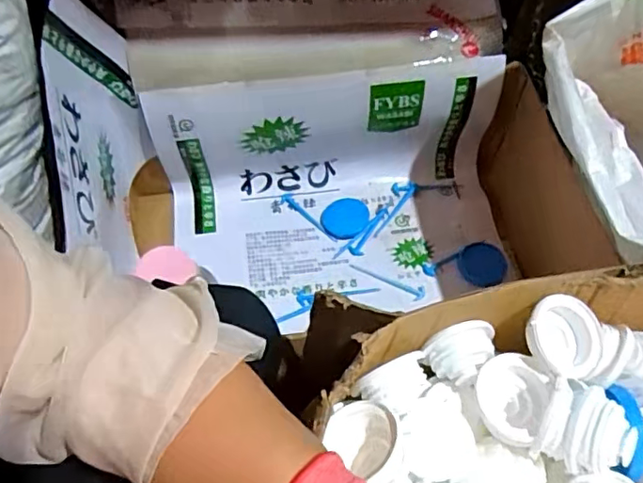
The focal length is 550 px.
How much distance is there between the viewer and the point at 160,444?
0.985 feet

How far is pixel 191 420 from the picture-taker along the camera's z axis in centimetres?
29.8

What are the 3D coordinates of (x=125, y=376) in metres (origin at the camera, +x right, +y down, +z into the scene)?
(-0.105, 0.072, 0.307)

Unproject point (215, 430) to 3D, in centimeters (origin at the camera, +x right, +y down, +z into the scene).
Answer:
(-5.4, 9.7, 29.3)

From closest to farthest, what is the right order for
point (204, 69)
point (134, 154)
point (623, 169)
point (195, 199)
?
point (623, 169) < point (204, 69) < point (134, 154) < point (195, 199)

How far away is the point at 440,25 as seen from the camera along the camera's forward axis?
831mm

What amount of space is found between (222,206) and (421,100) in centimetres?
39.8

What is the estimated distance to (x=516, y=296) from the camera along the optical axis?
50.0 cm

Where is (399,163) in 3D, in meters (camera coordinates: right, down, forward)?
(0.142, -0.143, 0.998)

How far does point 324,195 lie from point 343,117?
17.0 centimetres

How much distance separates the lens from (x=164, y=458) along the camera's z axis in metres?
0.30

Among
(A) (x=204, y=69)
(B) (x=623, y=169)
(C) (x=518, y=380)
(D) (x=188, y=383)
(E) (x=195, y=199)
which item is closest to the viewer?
(D) (x=188, y=383)

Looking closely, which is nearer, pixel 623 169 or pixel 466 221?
pixel 623 169

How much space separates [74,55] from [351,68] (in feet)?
1.23

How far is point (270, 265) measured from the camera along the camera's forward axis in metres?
0.92

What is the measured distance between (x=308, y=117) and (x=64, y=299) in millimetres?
597

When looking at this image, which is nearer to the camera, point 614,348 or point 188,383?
point 188,383

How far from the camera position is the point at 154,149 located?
887 millimetres

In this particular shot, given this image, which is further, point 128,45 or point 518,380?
point 128,45

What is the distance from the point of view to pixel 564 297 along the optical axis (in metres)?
0.51

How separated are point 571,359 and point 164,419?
372mm

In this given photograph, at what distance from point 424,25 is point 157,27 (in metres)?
0.39

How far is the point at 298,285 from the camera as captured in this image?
35.45 inches
